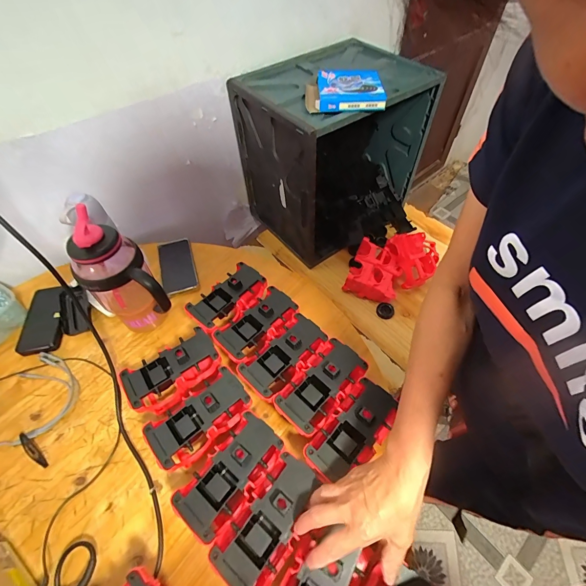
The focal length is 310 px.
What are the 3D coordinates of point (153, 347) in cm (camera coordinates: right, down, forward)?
(-28.2, 11.1, 63.6)

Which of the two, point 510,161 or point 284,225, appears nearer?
point 510,161

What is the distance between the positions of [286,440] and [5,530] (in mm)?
432

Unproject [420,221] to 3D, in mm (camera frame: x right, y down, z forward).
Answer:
(433, -243, 1069)

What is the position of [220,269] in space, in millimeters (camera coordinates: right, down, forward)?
(-176, -58, 764)

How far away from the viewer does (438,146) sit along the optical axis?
1939 mm

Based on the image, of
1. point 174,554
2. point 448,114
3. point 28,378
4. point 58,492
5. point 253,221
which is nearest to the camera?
point 174,554

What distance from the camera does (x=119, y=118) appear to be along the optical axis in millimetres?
681

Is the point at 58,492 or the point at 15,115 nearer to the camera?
the point at 58,492

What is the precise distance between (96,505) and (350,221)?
0.91 metres

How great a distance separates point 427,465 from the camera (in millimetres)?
335

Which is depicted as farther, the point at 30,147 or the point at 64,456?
the point at 30,147

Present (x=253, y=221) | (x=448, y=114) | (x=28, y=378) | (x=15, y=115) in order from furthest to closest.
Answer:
(x=448, y=114)
(x=253, y=221)
(x=15, y=115)
(x=28, y=378)

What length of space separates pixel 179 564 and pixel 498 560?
1.05 metres

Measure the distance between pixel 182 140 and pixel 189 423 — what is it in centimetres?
69.3

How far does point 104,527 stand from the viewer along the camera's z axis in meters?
0.47

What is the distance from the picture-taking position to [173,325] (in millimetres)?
664

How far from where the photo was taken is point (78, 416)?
0.56 m

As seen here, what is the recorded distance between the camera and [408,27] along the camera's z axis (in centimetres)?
114.7

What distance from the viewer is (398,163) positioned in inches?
39.64

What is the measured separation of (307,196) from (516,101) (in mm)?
550

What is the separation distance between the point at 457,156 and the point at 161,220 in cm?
204.9

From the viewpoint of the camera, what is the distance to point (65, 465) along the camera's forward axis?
51.5 cm
